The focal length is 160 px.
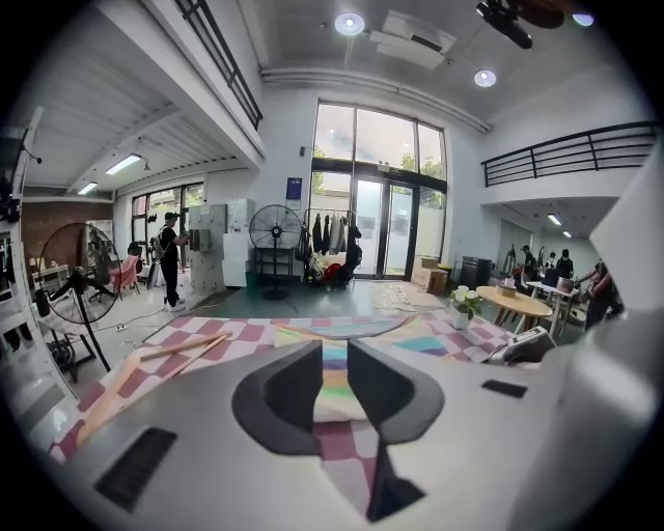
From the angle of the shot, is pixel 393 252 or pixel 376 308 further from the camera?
pixel 393 252

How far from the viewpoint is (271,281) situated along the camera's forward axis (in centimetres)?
307.8

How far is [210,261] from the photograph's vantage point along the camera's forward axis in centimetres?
259.3

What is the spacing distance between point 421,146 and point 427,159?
37.8 centimetres

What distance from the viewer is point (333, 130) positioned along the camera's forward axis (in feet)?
9.740

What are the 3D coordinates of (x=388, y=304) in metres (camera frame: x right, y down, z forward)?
(0.890, 0.642, 2.407)

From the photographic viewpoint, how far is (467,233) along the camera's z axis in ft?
11.490

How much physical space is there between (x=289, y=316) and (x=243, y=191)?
2.692 m

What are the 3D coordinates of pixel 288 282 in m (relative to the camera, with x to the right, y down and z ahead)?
(-0.900, 0.369, 3.120)

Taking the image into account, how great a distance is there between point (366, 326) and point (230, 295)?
110.88 inches

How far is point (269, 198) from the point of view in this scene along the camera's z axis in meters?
2.884

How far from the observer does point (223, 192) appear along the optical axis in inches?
108.39

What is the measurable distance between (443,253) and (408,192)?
1882mm

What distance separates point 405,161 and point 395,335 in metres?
4.330

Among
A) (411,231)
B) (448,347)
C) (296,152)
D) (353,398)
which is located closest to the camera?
(353,398)

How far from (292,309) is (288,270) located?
3.992 feet

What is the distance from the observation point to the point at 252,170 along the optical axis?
8.989 ft

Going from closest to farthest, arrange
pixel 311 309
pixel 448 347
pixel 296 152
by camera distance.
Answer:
pixel 448 347 < pixel 311 309 < pixel 296 152

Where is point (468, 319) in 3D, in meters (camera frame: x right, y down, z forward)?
(0.439, 0.180, 0.401)

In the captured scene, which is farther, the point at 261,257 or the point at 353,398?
the point at 261,257

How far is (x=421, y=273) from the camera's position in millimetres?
3288

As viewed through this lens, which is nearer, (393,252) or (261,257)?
(261,257)

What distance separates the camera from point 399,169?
130.09 inches

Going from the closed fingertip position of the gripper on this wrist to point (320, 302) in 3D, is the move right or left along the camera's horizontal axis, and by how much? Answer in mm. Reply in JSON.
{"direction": "left", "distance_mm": 208}

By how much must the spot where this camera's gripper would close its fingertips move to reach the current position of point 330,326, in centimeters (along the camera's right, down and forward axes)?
(-1.6, 13.9, 36.1)

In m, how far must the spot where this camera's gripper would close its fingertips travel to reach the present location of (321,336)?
0.336

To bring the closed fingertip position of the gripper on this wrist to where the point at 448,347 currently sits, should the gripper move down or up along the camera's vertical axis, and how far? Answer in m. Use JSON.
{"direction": "down", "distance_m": 0.183}
